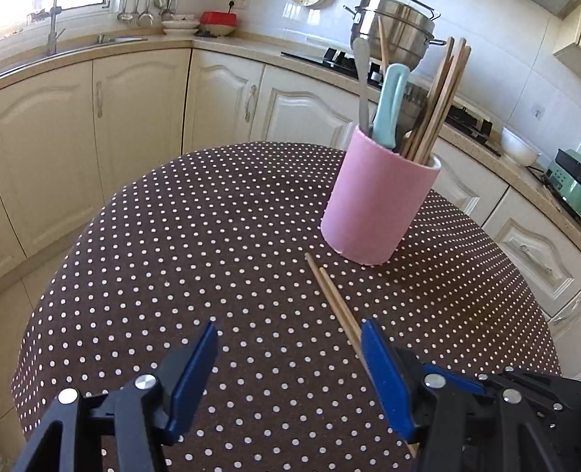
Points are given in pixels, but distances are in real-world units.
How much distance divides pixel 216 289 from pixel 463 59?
31.7cm

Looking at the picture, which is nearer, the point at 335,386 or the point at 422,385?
the point at 422,385

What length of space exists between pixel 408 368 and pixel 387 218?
0.162 metres

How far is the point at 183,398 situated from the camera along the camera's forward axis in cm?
6.7

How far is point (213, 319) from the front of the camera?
0.182 meters

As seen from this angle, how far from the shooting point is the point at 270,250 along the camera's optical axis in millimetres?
241

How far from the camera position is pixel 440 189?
2.223 feet

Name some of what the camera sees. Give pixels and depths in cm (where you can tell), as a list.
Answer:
- steel pot (396, 28): 69.2 cm
- sink (52, 39)
- brown dotted round table (194, 241): 22.8 cm
- pink utensil holder (380, 204): 21.8 cm

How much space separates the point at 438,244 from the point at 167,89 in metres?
1.128

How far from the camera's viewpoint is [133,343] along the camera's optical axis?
5.91 inches

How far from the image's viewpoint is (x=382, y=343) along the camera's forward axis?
0.308ft

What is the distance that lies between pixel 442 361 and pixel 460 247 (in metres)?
0.199

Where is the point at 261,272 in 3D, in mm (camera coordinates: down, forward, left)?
(29, 221, 23)

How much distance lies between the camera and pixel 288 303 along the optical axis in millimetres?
204

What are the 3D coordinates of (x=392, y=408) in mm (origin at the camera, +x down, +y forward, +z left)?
(53, 72, -32)

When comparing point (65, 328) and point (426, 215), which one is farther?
point (426, 215)

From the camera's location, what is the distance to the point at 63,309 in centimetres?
14.6

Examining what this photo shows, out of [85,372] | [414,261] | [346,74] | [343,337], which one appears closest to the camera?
[85,372]
